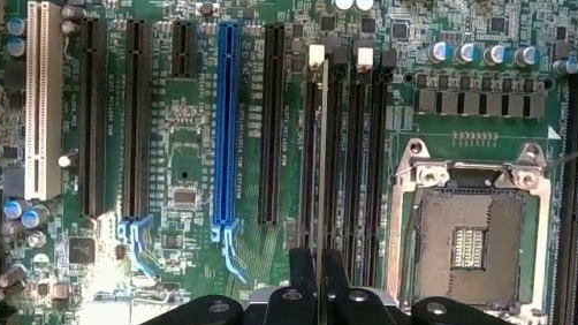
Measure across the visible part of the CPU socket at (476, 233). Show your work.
Actual span ≈ 7.8 cm
Opposite edges: (388, 230), (549, 236)
Span in pixels = √((549 - 388)² + (236 - 230)²) = 161 px
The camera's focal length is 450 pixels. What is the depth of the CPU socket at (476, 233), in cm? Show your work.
Depth = focal length · actual span / span in pixels = 450 · 7.8 / 161 = 21.8 cm
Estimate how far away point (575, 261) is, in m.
0.215
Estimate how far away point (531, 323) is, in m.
0.216
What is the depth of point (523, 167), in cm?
20.9
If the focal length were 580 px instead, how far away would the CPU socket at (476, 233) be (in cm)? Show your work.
Depth = focal length · actual span / span in pixels = 580 · 7.8 / 161 = 28.1 cm
